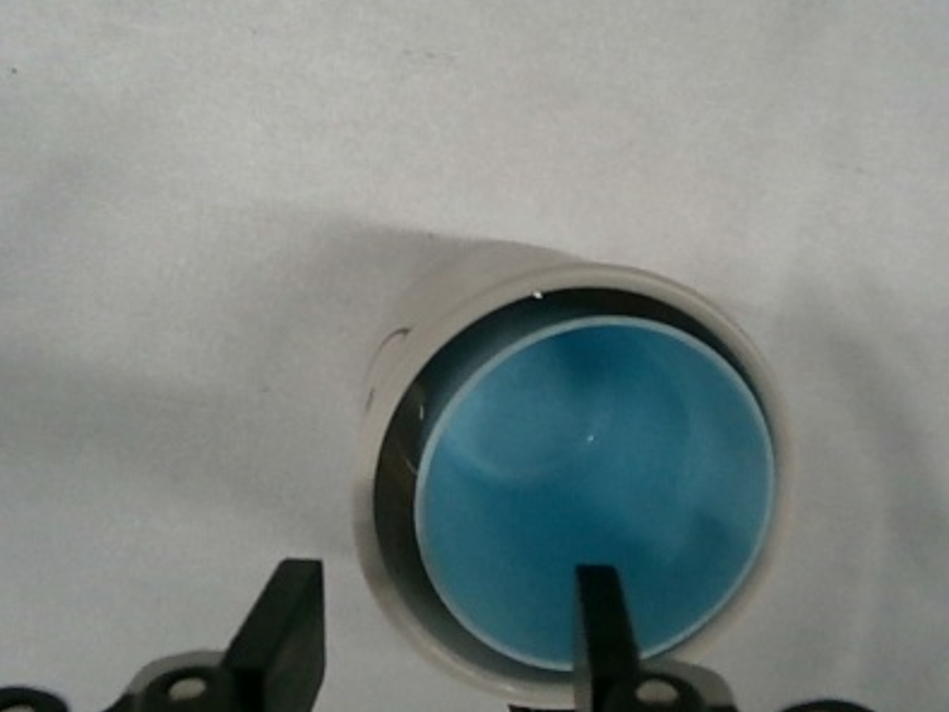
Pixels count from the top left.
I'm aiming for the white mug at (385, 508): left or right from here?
The answer is left.

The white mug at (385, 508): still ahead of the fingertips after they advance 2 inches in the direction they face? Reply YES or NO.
NO

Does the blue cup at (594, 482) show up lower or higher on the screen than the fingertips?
The blue cup at (594, 482) is higher in the picture.

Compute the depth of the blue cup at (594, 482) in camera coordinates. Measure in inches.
Its depth is about 10 inches.

